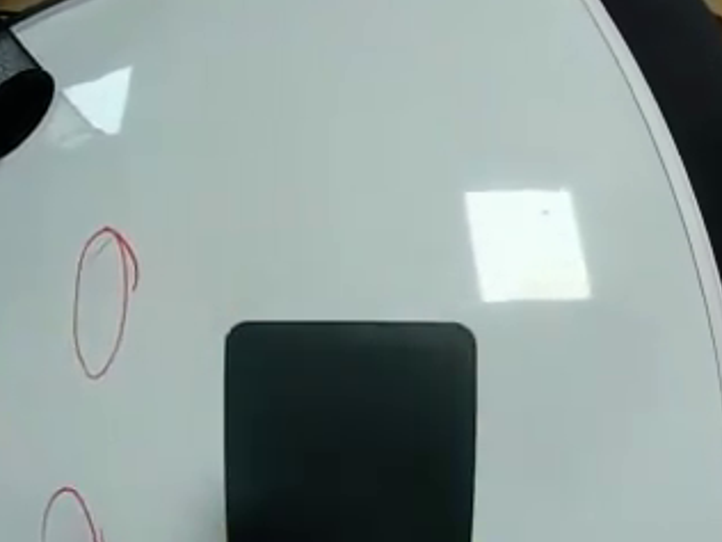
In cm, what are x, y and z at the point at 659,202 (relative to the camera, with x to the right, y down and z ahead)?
(17.3, -4.9, 24.3)

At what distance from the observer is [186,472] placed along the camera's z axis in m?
0.20

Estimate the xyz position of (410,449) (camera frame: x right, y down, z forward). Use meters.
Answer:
(0.010, 0.033, 0.086)

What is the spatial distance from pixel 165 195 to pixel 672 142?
308 mm

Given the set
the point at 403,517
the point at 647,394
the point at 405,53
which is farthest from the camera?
the point at 405,53

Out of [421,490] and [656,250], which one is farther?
[656,250]

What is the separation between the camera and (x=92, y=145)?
26.4 cm

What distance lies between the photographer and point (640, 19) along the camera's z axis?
301 mm

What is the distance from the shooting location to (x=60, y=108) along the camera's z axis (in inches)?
10.96

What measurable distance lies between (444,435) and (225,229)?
181 millimetres

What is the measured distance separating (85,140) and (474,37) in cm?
25.3

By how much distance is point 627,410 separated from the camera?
0.20 m

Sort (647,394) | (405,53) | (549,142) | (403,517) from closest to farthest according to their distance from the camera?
(403,517) → (647,394) → (549,142) → (405,53)

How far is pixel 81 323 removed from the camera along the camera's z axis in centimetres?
22.5

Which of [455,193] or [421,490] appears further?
[455,193]

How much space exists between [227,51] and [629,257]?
0.877 feet

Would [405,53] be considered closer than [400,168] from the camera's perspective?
No

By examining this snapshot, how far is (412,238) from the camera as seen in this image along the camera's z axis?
0.768 ft

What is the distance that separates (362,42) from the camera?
28.1 cm

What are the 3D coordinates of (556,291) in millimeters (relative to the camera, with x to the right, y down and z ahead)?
(96, 7, 224)

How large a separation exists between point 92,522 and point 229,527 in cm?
17.1

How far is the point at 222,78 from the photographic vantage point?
0.28 meters
